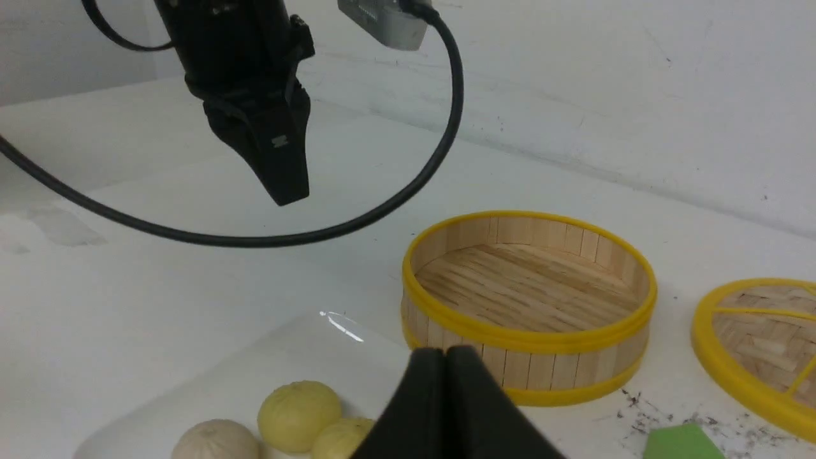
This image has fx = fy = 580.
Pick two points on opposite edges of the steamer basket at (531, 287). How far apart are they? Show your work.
True size ≈ 20.0 cm
Edge pixels: (403, 283), (647, 331)
Size in pixels = √((647 − 403)² + (331 − 283)²) = 249 px
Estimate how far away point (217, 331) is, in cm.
52.8
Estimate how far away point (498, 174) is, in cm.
89.6
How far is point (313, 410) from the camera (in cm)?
38.1
